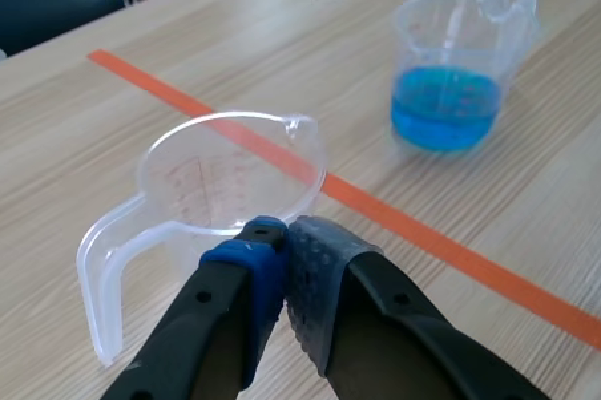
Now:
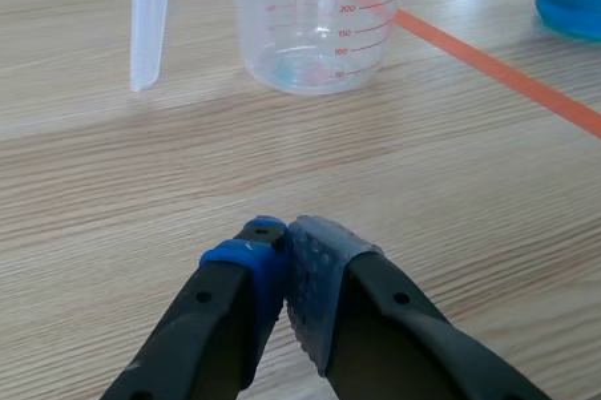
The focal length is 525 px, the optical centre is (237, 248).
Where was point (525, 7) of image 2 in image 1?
[382, 114]
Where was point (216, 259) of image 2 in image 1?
on the gripper
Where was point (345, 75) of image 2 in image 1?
hidden
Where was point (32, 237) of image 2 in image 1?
out of view
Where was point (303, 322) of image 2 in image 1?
on the gripper
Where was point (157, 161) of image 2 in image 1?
out of view
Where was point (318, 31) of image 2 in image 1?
hidden
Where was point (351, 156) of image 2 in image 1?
[317, 380]
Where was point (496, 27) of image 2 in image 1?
[368, 152]
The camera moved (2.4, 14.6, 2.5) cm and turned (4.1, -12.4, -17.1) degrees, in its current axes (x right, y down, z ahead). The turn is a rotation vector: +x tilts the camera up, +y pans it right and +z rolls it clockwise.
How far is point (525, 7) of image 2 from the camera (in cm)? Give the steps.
In image 1: (382, 114)
Lens distortion: small
With the camera's turn undone = (382, 114) rotated by (-4.1, 12.4, 17.1) degrees = (541, 212)
Parallax in y = 212 - 7 = 205 px
Pixels from centre = 212 - 248 = -36 px
Depth = (focal length * move down - pixels from centre * move ahead) / parallax = (525 * 14.6 - (-36) * 2.5) / 205 = (7665 - (-90)) / 205 = 7755 / 205 = 37.8 cm
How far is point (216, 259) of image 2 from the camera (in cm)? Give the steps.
In image 1: it moves with the camera, so can't triangulate
Depth by eye ~ 13.2 cm
